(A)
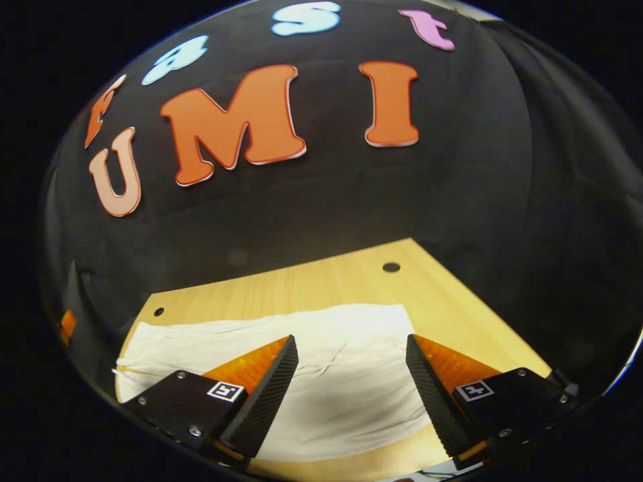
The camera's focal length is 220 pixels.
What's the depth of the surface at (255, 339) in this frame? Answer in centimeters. 44.4 centimetres.
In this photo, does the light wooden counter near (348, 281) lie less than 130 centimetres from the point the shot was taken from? Yes.
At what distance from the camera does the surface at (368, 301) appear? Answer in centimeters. 51.7 centimetres.
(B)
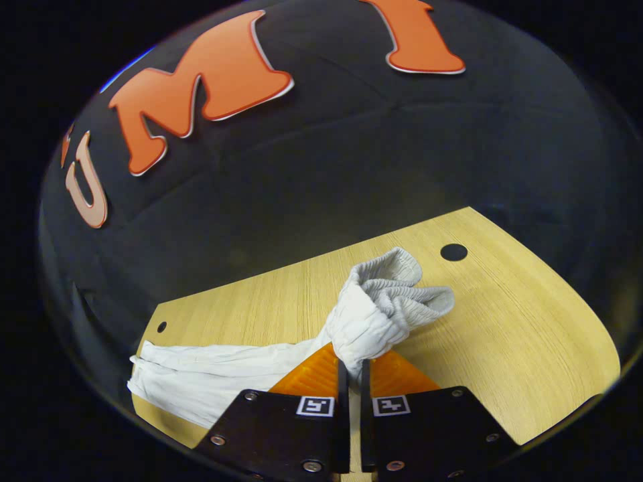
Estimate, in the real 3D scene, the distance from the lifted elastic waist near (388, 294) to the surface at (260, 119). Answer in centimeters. 39.8 centimetres.
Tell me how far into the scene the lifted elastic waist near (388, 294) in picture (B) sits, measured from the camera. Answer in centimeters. 14.5 centimetres.
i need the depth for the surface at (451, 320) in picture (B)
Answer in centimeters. 25.5 centimetres.
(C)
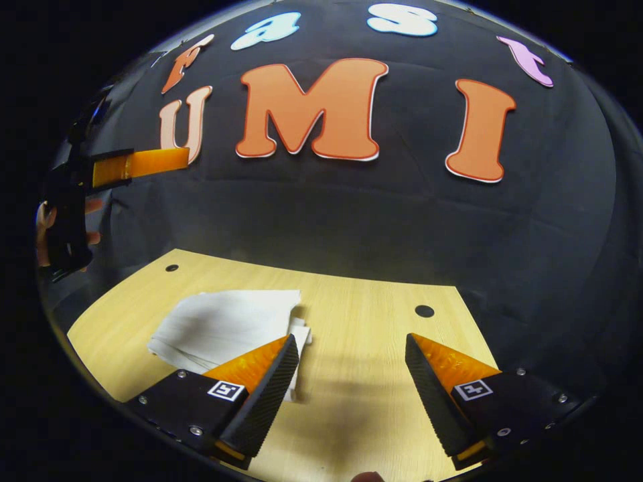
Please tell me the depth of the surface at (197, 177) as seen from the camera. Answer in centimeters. 53.3 centimetres.
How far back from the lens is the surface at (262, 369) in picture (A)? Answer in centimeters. 9.7 centimetres.
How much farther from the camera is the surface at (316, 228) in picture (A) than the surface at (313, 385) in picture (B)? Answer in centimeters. 56.2 centimetres.
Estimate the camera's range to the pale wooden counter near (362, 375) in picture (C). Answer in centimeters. 26.0 centimetres.
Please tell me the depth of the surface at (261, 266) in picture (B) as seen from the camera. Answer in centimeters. 54.1 centimetres.
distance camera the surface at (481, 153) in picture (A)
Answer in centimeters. 52.1 centimetres.
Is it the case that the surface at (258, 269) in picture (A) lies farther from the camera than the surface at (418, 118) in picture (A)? Yes.
